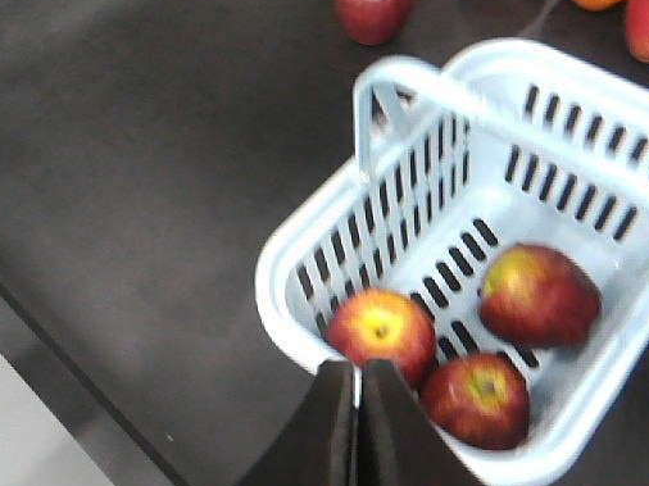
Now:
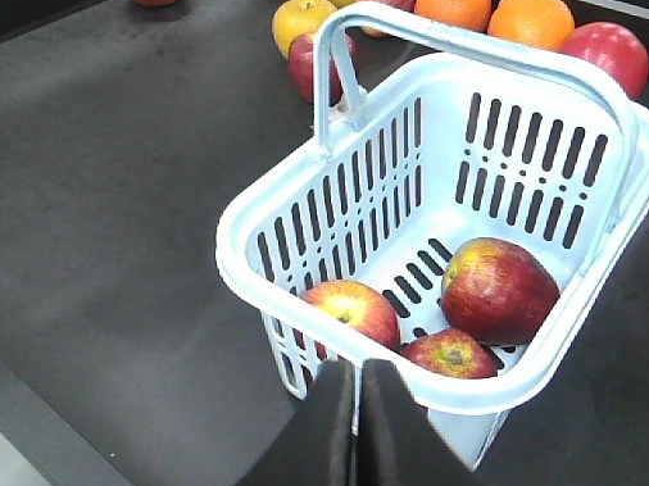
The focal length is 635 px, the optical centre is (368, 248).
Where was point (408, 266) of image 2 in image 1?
[451, 250]
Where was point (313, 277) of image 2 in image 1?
[354, 282]
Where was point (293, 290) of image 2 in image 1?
[333, 300]
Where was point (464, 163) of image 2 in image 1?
[516, 146]
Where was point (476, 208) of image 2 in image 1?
[525, 189]
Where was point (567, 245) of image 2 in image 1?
[618, 239]
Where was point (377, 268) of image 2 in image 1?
[419, 254]
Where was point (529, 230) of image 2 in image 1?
[579, 218]
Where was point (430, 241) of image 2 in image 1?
[475, 222]
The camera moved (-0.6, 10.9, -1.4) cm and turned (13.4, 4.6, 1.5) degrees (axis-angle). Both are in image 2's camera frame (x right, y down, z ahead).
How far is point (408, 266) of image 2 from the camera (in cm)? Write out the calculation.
In image 1: (451, 250)
Lens distortion: small
Corrected for the turn = (451, 250) rotated by (-13.4, -4.6, -1.5) degrees = (403, 399)
Parallax in y = 399 − 266 = 133 px
Pixels from centre = 399 − 248 = 151 px
Depth = (focal length × move down − pixels from centre × move ahead) / parallax = (635 × 10.9 − 151 × (-1.4)) / 133 = (6921.5 − (-211.4)) / 133 = 7132.9 / 133 = 53.6 cm
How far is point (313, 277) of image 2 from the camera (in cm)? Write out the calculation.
In image 1: (354, 282)
Lens distortion: small
Corrected for the turn = (354, 282) rotated by (-13.4, -4.6, -1.5) degrees = (304, 437)
Parallax in y = 437 − 277 = 160 px
Pixels from centre = 437 − 248 = 189 px
Depth = (focal length × move down − pixels from centre × move ahead) / parallax = (635 × 10.9 − 189 × (-1.4)) / 160 = (6921.5 − (-264.6)) / 160 = 7186.1 / 160 = 44.9 cm
